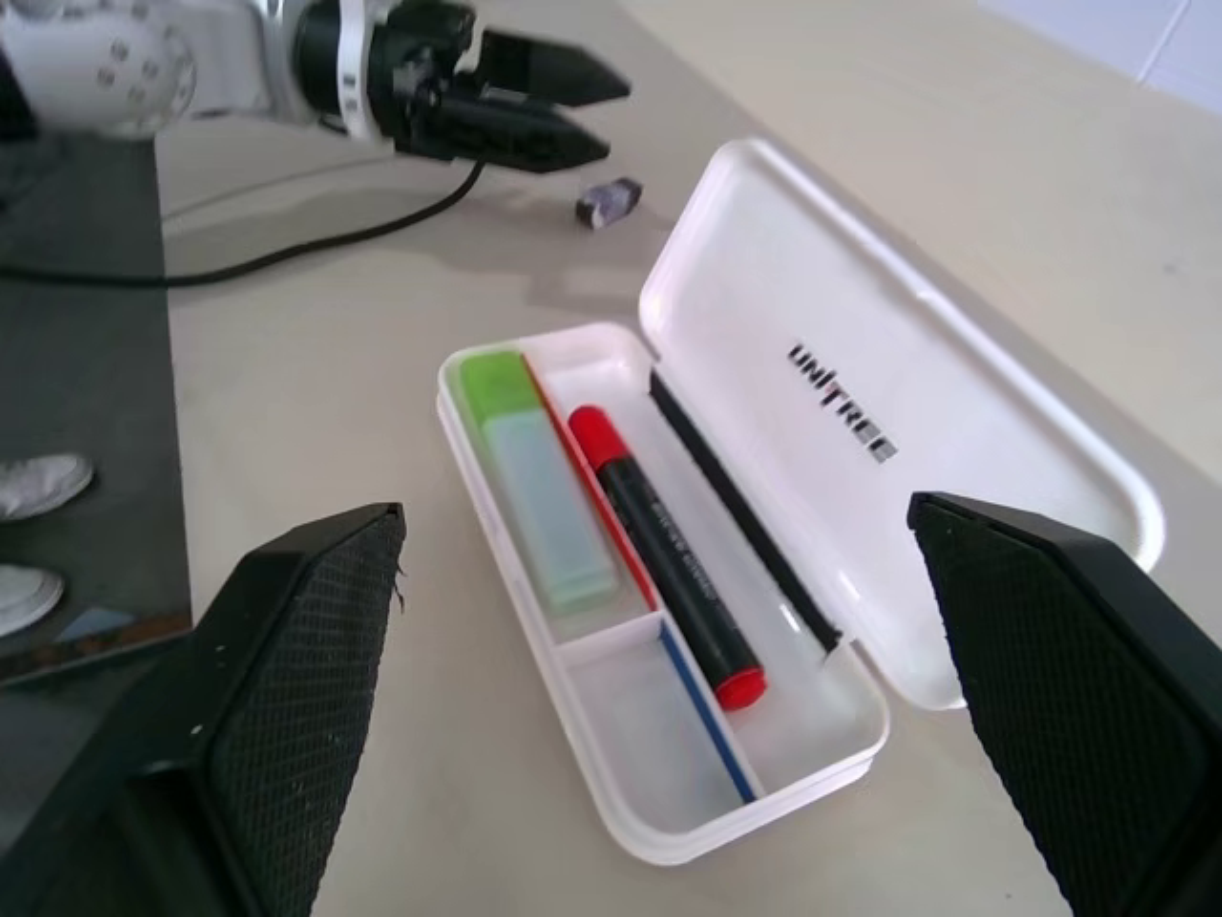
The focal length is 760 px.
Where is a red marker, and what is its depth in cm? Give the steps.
Position in the image: (669, 564)
Opposite edges: (645, 567), (687, 544)
Size in the image = sqrt((687 - 645)^2 + (567 - 544)^2) = 48 px
Actual size ≈ 1.6 cm
Depth = focal length * actual size / size in the image = 760 * 1.6 / 48 = 25.3 cm
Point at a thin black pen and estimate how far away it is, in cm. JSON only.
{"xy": [737, 516], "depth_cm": 26.9}
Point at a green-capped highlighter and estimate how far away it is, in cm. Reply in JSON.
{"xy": [537, 469], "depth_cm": 26.8}
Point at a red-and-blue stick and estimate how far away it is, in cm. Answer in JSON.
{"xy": [709, 721], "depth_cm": 21.8}
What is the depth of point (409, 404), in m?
0.314
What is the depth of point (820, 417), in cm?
25.0
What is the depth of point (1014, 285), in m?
0.410
